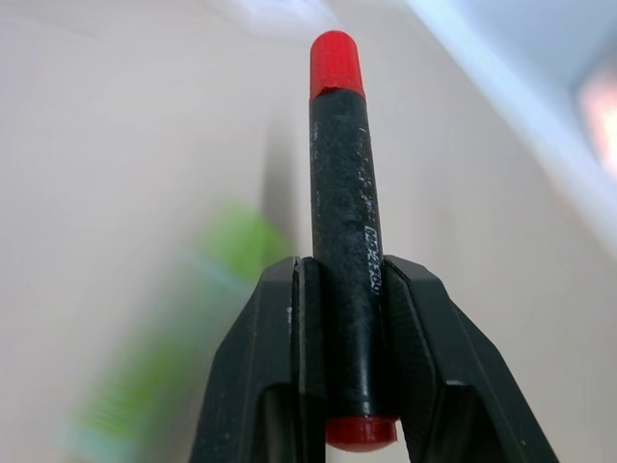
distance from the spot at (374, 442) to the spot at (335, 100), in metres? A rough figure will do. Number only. 0.09
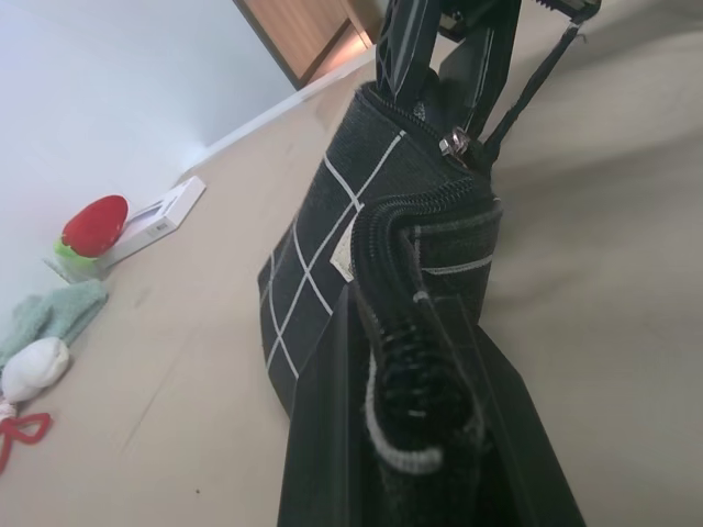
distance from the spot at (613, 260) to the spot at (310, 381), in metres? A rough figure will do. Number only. 0.13
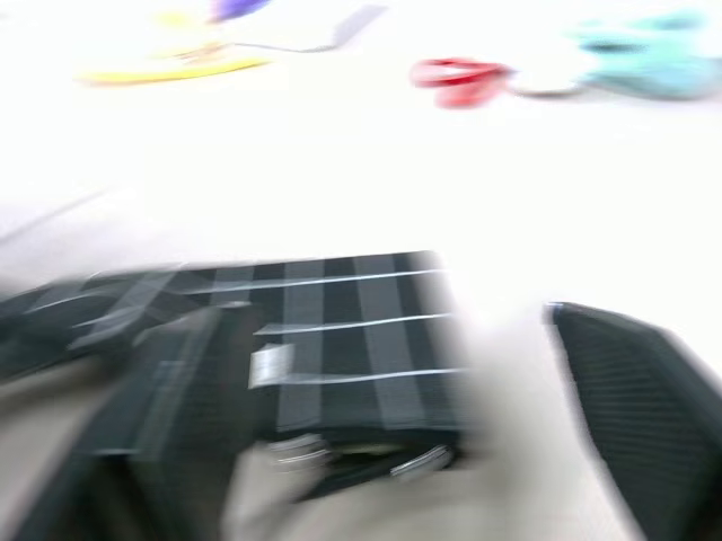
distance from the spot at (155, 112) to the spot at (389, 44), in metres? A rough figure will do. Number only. 0.27
